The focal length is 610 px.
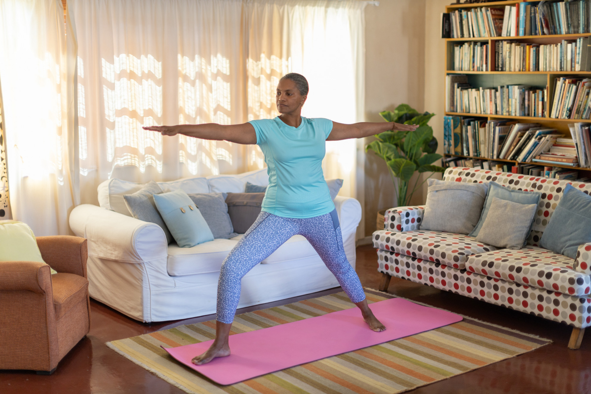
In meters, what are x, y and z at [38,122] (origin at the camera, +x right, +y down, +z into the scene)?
(-1.77, -0.51, 4.21)

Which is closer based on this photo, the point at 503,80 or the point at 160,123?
the point at 160,123

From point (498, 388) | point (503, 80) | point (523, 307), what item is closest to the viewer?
point (498, 388)

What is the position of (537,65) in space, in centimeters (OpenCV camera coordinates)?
(199, -108, 503)

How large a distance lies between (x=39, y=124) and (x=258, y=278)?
1844mm

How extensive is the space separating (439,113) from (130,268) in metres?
3.66

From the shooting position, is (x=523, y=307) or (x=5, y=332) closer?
(x=5, y=332)

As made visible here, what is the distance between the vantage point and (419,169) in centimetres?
564

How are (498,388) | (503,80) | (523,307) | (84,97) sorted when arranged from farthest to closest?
1. (503,80)
2. (84,97)
3. (523,307)
4. (498,388)

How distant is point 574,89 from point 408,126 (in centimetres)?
198

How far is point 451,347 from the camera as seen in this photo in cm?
330

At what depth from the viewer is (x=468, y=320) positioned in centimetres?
374

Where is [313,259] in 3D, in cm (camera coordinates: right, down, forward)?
(12, 44, 434)

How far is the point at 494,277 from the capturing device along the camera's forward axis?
11.9 feet

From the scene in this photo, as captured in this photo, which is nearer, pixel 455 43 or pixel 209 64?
pixel 209 64

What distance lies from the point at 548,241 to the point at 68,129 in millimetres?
3315

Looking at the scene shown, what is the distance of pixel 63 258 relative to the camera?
133 inches

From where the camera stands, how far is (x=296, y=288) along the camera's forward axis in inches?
168

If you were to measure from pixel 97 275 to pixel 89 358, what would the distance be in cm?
101

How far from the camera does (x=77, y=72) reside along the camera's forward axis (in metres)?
4.33

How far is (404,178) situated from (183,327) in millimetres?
2732

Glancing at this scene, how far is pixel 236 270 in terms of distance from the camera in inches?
117

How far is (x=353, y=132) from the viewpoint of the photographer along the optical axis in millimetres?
3324
